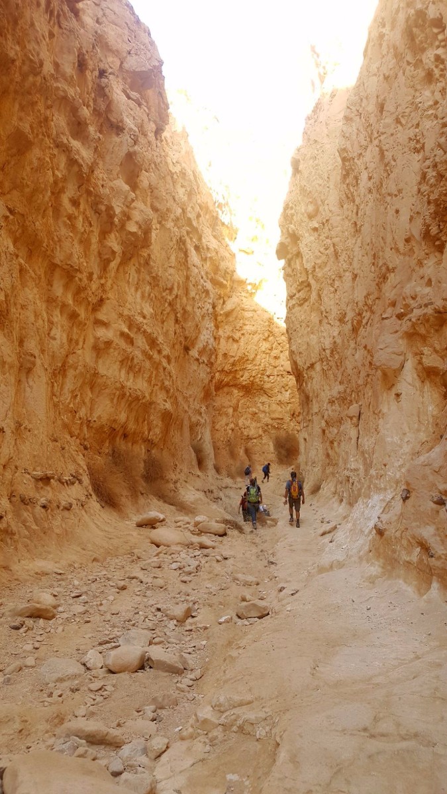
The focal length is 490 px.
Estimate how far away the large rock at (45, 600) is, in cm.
557.0
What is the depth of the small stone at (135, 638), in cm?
494.1
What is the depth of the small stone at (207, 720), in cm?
335.2
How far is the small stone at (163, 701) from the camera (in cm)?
381.8
